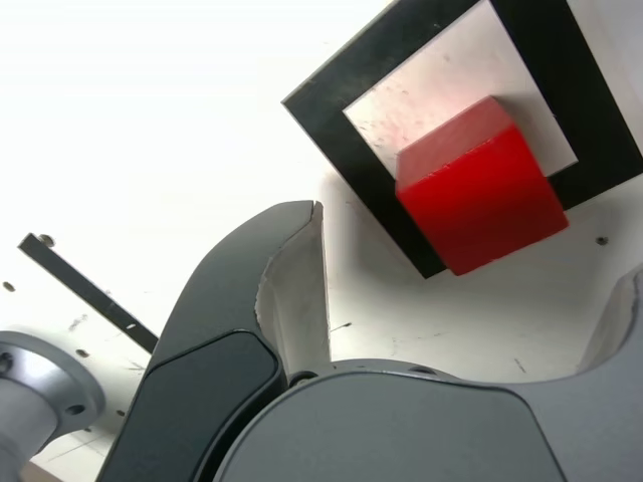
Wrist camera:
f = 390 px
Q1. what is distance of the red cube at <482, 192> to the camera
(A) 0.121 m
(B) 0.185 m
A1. (A) 0.121 m

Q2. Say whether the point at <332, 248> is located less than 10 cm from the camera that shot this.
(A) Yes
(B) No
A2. (B) No

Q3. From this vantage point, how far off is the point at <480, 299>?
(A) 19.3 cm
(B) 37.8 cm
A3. (A) 19.3 cm

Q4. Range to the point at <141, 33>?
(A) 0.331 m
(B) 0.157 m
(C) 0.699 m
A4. (B) 0.157 m

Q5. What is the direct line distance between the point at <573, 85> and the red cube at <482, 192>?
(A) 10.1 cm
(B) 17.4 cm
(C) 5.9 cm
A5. (C) 5.9 cm

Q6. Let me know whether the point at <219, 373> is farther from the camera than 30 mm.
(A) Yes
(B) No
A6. (A) Yes

